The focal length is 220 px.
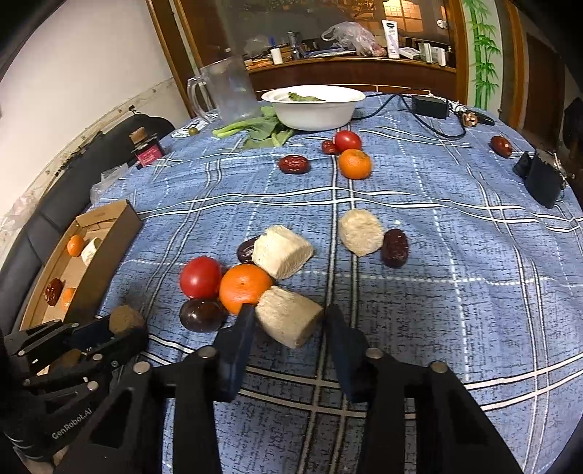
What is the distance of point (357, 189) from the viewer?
0.624 feet

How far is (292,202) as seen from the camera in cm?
19.8

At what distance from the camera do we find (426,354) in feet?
0.32

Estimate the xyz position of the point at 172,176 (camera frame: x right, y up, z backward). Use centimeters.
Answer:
(-17.7, 11.5, -29.8)

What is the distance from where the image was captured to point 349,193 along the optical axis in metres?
0.19

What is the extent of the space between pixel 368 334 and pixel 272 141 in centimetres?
27.1

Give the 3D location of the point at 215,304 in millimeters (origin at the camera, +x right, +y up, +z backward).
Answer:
(-45, -32, -131)

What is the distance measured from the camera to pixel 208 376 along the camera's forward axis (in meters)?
0.07

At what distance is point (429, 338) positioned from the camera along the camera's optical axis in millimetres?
102

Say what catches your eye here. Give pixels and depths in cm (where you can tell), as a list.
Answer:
- white bowl [313,106]: 23.5 cm
- dark plum [201,314]: 12.4 cm
- glass jug [229,91]
- small jar [147,153]: 35.1 cm
- pale chunk [287,319]: 10.7 cm
- tomato [346,140]: 21.8 cm

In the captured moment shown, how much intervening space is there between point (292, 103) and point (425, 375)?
0.29m

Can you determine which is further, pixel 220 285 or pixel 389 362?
pixel 220 285

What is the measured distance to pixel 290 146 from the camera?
0.27m

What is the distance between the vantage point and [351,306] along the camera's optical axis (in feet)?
0.42

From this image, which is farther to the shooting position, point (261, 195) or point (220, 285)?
point (261, 195)

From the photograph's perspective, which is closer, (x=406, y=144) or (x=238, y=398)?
(x=238, y=398)

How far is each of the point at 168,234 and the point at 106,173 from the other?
838 mm

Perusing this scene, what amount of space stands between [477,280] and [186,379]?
0.565ft
